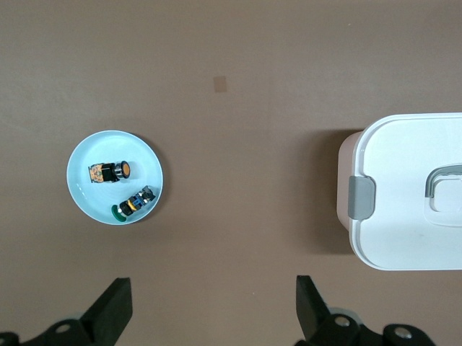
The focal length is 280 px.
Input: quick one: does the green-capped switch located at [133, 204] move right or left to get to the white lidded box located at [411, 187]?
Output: Right
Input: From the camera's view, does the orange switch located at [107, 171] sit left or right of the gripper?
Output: Left
